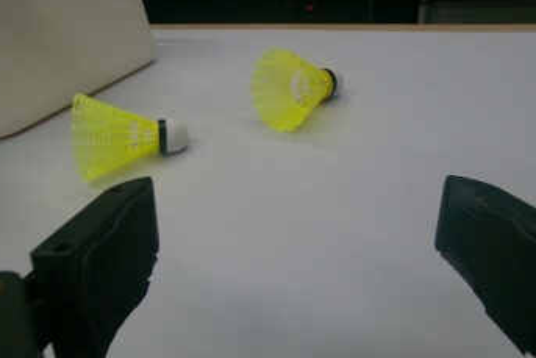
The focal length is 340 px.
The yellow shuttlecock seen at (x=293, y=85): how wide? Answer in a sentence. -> The estimated width of the yellow shuttlecock seen at (x=293, y=85) is 5.9 cm.
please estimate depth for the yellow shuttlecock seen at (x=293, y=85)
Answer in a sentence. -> Seen from the camera, the yellow shuttlecock seen at (x=293, y=85) lies at a depth of 30.0 cm.
